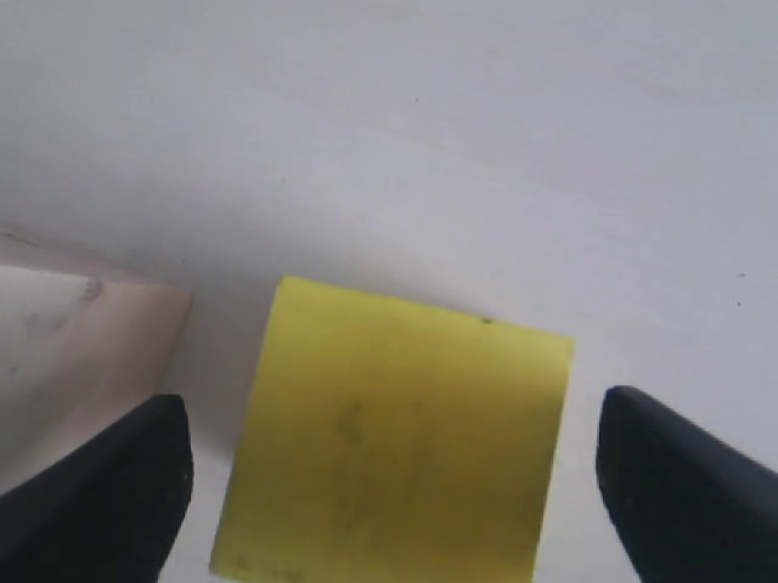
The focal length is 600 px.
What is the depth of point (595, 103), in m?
0.18
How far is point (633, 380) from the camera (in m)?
0.17
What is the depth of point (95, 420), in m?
0.16
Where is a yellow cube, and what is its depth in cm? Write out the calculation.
Location: (395, 454)
Edge pixels: (246, 424), (546, 488)
Size in pixels = √((546 - 246)² + (488 - 424)²) = 307 px
Actual size ≈ 5.7 cm
Depth = focal length × actual size / size in pixels = 600 × 5.7 / 307 = 11.1 cm
